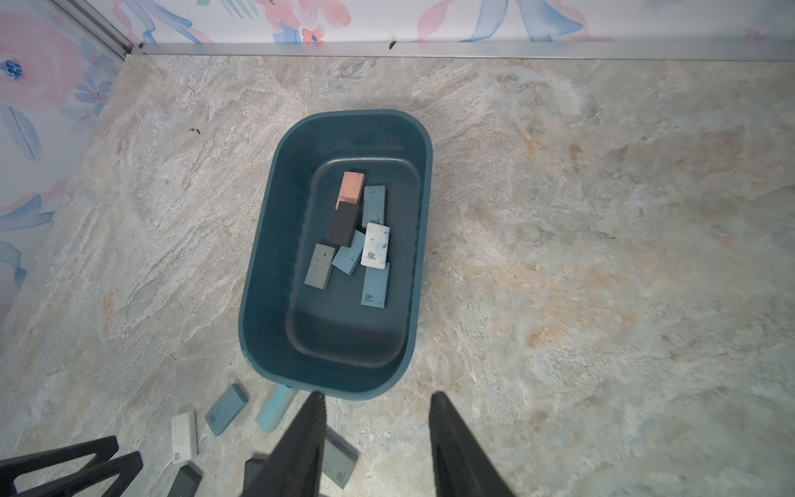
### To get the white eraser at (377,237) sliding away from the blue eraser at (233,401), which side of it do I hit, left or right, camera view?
left

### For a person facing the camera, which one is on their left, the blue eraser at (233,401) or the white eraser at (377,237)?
the white eraser

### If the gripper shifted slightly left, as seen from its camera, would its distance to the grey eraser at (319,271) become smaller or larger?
smaller

